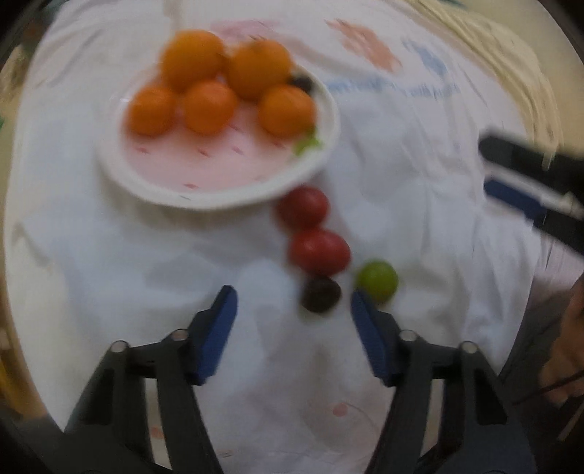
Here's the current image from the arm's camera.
Depth difference? the spot at pixel column 227, row 182 vs. the spot at pixel column 150, row 254.
A) 5.5 cm B) 23.1 cm C) 11.2 cm D) 2.7 cm
D
Depth difference? the spot at pixel column 375, row 209 vs. the green fruit at column 376, row 280.
A) 1.0 cm B) 1.9 cm C) 3.5 cm
C
Using depth, how far is the white plate at column 233, row 190 from the green fruit at column 376, row 280?
A) 10.9 cm B) 5.2 cm
A
Camera distance of the white plate at column 233, row 190?
A) 22.8 cm B) 7.7 cm C) 13.2 cm
C
Depth to the dark plum at column 320, row 294, please.
A) 1.4 cm B) 13.8 cm C) 6.4 cm D) 3.0 cm
B
Give the depth of the spot at pixel column 274, row 346 relative to the camera.
A) 38.5 cm B) 22.4 cm C) 13.0 cm
C
At what distance from the camera does the spot at pixel column 300, row 223 appear?
A) 14.8 cm B) 26.6 cm C) 47.7 cm D) 85.5 cm
A
Tell me the distance from the viewpoint to the spot at pixel column 434, row 298.
A) 14.6 cm B) 29.5 cm
A
